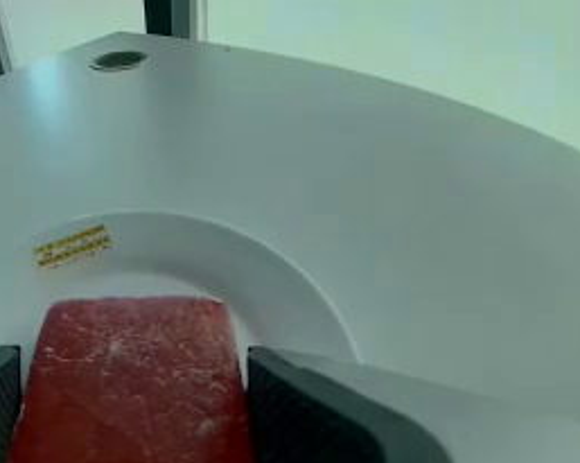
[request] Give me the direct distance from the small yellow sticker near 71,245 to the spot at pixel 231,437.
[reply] About 10.2 centimetres.
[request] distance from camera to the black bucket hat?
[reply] I don't see the black bucket hat anywhere in the frame.
